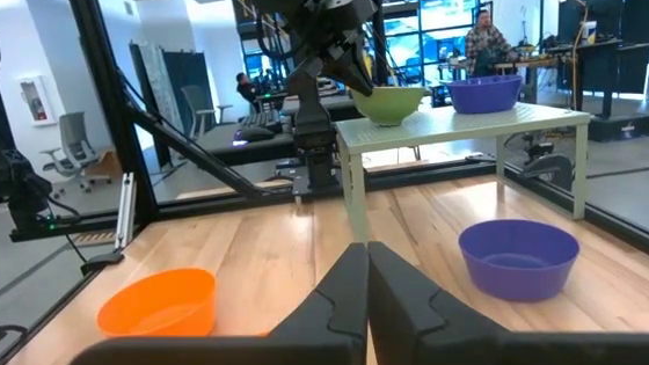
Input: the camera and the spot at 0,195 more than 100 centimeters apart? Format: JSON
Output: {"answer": false}
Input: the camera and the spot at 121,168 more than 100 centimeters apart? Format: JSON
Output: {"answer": false}
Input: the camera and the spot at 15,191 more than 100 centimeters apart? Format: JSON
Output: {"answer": false}
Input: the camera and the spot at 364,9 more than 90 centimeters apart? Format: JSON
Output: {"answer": false}
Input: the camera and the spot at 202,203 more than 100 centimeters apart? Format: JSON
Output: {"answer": false}
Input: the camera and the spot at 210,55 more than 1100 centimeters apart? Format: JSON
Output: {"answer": false}
